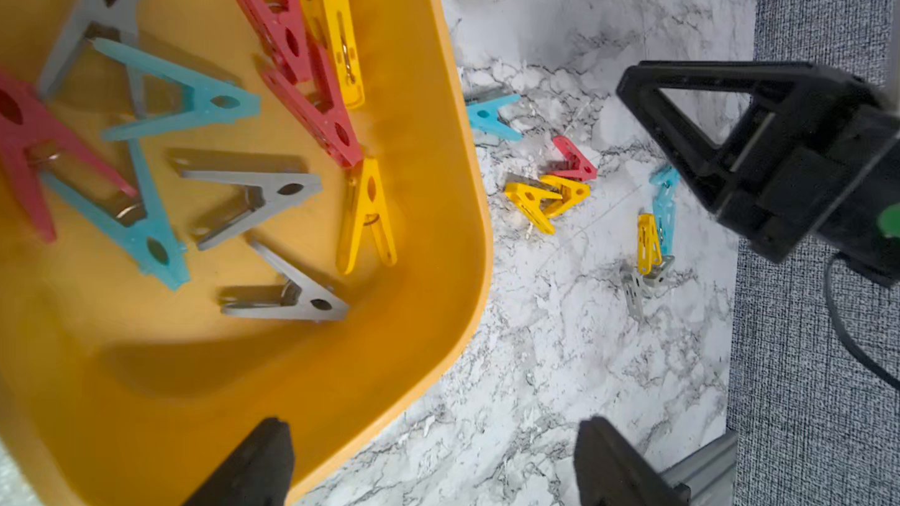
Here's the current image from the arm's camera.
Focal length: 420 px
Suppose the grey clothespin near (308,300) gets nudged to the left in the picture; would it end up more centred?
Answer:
No.
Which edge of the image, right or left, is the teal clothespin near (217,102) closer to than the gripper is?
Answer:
Left.
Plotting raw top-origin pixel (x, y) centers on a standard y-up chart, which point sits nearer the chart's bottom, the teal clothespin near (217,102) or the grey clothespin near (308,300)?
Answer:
The teal clothespin.
